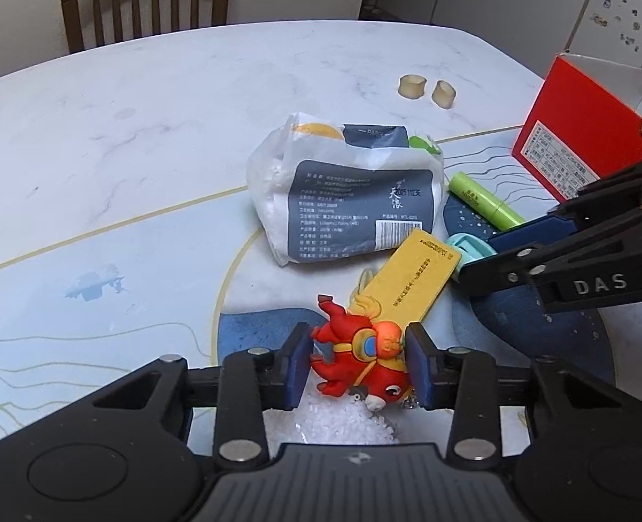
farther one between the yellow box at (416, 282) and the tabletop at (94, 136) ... tabletop
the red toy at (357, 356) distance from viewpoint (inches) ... 5.6
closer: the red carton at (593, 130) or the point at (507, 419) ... point at (507, 419)
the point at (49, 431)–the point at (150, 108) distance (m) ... 0.314
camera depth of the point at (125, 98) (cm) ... 31.6
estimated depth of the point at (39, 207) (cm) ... 22.8
